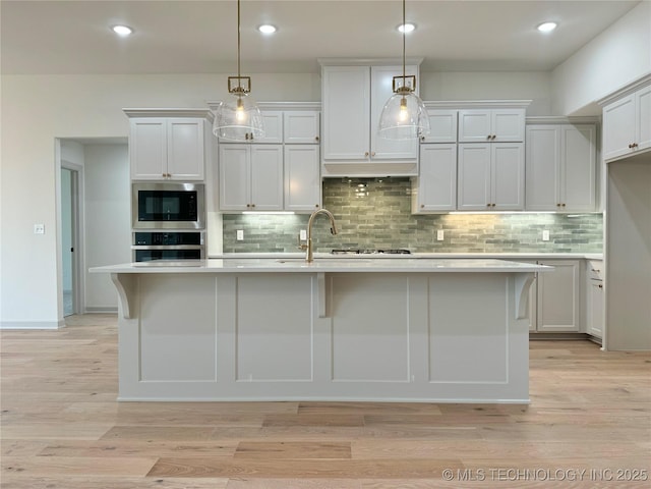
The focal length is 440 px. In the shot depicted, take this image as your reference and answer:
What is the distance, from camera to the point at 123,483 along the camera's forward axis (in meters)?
1.95

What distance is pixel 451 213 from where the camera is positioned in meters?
5.07

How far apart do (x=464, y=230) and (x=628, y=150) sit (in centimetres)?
185

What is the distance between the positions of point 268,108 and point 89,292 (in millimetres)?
3906

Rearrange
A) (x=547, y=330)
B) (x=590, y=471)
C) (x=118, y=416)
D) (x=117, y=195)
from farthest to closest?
(x=117, y=195), (x=547, y=330), (x=118, y=416), (x=590, y=471)

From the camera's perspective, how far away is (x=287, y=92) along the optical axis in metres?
5.23

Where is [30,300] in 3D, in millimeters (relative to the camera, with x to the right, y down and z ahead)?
(-3602, 676, 5375)

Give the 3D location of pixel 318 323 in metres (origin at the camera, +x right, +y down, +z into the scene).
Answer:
(-0.04, 0.52, 2.89)

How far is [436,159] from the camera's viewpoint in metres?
4.91

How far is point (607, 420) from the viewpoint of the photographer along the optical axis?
260 cm

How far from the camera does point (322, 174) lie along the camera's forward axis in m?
4.95

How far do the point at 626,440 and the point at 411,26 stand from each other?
355cm

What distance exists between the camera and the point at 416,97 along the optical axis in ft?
9.22

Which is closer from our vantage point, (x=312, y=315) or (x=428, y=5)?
(x=312, y=315)

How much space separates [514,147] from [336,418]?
3.70 metres

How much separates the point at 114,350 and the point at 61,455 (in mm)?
2203

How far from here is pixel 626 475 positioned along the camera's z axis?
200 centimetres

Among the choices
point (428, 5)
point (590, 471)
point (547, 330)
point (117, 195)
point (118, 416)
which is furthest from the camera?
point (117, 195)

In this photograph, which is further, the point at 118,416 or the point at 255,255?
the point at 255,255

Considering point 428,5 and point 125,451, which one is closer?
point 125,451

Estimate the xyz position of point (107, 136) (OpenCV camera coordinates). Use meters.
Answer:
(-2.60, -1.29, 5.26)

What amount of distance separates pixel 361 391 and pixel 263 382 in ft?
2.11

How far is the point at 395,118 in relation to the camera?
9.06ft
